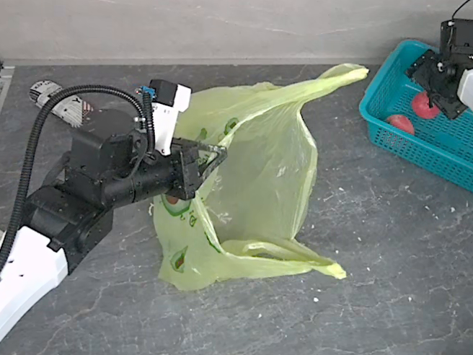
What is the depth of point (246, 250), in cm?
73.0
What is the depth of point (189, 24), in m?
1.185
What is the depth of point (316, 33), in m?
1.209
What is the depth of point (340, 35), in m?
1.215
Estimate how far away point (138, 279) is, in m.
0.908
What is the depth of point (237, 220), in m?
0.924
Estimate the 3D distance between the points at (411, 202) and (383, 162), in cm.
9.5
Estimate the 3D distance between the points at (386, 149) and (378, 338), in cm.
36.9
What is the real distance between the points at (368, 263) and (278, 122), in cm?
31.3
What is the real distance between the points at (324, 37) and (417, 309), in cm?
60.9
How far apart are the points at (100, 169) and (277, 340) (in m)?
0.473
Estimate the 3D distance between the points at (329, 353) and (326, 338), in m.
0.023
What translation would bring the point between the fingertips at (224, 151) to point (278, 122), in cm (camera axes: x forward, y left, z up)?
12.7, -9.0, 3.7
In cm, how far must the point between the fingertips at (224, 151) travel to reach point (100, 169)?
21.0
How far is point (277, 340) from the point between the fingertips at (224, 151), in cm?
34.7
